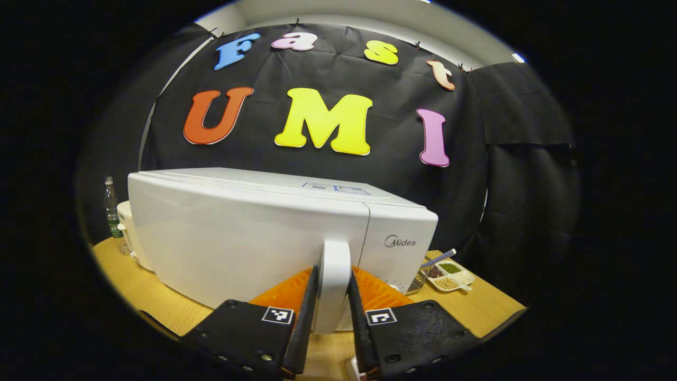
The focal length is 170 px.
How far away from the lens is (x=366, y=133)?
1.818 ft

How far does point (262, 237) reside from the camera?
11.8 cm

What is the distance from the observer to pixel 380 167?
567 mm

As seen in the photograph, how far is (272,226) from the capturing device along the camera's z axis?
118 millimetres

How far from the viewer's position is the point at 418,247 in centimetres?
13.2

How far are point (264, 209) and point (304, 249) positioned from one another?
46mm

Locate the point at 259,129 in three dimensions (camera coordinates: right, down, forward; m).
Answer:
(-0.259, -0.241, 0.493)

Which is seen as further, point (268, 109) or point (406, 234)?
point (268, 109)

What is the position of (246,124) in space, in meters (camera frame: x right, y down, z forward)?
(-0.312, -0.269, 0.481)

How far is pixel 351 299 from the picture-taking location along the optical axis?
86 millimetres

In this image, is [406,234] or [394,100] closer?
[406,234]

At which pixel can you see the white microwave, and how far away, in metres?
[238,233], 0.115 metres

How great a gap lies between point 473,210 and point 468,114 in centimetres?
54.6

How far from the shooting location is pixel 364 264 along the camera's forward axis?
12.9 cm

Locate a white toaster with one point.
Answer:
(127, 236)

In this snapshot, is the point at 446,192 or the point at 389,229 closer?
the point at 389,229

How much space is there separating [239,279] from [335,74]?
747mm

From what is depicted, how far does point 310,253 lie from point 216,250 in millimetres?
88

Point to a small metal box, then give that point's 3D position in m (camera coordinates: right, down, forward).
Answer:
[418,283], at (0.182, 0.228, 0.292)

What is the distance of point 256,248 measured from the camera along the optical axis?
0.388ft

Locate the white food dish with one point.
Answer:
[353, 365]

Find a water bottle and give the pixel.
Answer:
[112,211]
